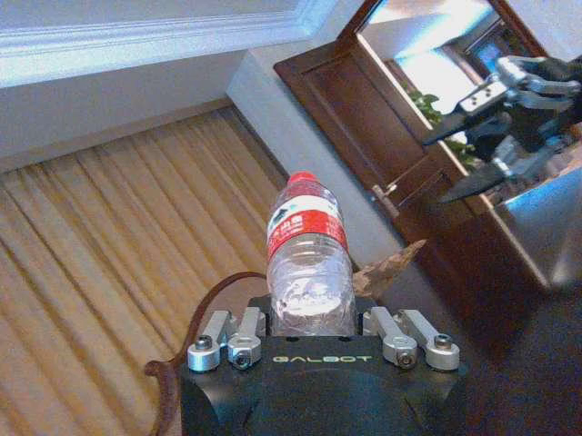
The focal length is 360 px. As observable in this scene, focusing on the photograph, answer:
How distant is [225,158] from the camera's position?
276.5 cm

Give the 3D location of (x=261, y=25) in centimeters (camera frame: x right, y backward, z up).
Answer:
(-20.6, -235.9, 130.1)

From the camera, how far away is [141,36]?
6.015 feet

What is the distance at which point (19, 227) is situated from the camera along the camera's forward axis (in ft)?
6.058

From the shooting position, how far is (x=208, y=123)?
2845mm

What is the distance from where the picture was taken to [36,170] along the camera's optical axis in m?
2.026

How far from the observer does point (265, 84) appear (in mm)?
2289

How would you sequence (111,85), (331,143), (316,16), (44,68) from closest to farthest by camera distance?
(44,68) < (111,85) < (331,143) < (316,16)

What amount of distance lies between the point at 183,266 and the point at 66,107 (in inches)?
41.71

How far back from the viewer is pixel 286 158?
2.476m

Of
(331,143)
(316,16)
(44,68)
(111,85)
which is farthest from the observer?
(316,16)

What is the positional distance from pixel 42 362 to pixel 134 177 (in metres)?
1.173

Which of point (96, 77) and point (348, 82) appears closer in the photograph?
point (96, 77)

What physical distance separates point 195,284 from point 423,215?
1.466 meters

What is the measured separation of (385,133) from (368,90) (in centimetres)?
32.3

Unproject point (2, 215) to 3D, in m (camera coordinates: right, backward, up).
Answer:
(-1.548, -1.891, 0.032)

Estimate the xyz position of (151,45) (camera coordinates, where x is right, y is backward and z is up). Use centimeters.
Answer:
(-73.4, -184.8, 91.7)

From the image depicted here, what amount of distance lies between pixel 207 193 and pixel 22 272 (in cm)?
117.9

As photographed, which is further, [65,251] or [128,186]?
[128,186]

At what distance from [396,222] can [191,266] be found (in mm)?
1288

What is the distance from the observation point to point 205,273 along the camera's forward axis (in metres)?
2.281

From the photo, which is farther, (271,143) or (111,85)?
(271,143)

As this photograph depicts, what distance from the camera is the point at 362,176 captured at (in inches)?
83.49
